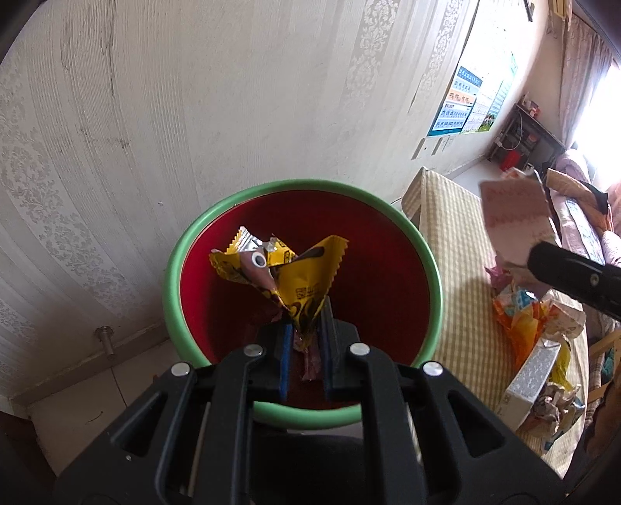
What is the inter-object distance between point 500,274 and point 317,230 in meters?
0.246

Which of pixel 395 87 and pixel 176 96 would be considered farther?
pixel 395 87

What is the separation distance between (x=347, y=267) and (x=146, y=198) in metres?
0.290

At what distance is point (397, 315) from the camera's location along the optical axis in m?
0.236

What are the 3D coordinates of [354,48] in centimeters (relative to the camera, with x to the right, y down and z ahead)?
(7.2, -30.8, 27.8)

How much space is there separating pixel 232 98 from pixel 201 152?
82 millimetres

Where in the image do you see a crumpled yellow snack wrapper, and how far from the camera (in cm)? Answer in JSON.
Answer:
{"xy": [307, 284], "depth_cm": 10.0}

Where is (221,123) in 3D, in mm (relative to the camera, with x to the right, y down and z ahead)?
(-114, -156, 267)

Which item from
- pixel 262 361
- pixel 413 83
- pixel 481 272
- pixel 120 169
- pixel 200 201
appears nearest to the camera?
pixel 262 361

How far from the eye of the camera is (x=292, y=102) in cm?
30.8

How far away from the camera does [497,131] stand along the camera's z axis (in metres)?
1.478

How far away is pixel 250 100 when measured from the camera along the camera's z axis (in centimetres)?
26.6

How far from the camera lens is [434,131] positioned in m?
0.671

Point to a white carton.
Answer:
[532, 377]

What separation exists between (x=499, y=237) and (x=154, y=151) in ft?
1.114

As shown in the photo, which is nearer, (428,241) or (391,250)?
(391,250)

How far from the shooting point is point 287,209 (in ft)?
0.907

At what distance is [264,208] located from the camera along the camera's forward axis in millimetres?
266

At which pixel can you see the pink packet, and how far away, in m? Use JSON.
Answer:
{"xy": [512, 217], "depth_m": 0.098}

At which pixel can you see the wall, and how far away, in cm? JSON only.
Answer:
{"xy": [233, 116], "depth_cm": 27.0}

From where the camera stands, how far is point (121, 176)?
22.0 centimetres
